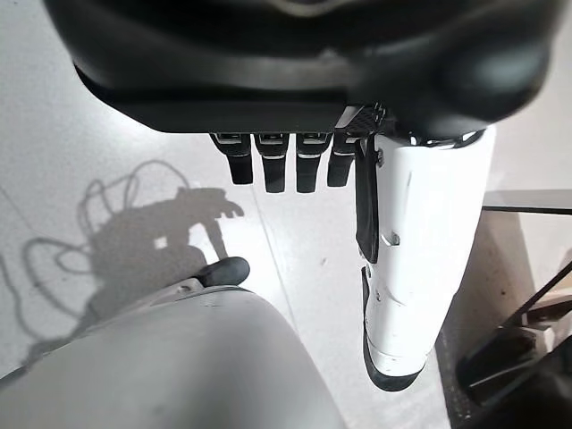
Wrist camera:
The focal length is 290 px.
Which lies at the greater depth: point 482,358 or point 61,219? Point 482,358 is more distant.
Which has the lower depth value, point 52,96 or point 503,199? Closer: point 52,96
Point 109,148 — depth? Looks like 0.549 meters.
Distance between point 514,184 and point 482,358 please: 0.467 meters or so.
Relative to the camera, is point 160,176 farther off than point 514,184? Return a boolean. False
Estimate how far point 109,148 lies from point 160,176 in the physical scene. It's about 0.102 meters.
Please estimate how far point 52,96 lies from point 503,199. Looks like 1.032 meters.
